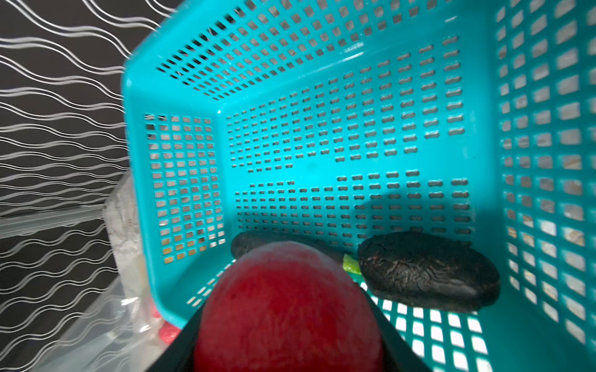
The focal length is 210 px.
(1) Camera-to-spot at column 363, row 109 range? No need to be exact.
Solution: 0.19 m.
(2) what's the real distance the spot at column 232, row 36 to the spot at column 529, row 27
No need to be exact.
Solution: 0.19 m.
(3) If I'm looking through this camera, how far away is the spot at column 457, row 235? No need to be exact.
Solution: 0.16 m.
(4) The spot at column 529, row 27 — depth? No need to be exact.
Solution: 0.11 m.
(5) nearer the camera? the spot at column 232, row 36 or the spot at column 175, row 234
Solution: The spot at column 232, row 36.
